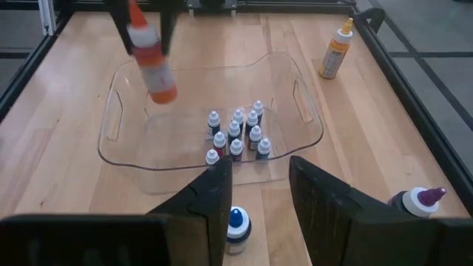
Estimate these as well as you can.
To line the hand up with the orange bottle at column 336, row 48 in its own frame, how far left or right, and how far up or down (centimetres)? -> 17 to the right; 5 up
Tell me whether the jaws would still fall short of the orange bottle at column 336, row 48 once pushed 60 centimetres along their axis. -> no
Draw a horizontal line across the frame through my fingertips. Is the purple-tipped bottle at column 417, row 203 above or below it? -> below
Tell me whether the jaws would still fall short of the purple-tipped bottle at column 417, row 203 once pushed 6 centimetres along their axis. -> yes
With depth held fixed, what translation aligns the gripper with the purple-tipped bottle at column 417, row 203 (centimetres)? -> 18 to the right; 10 down
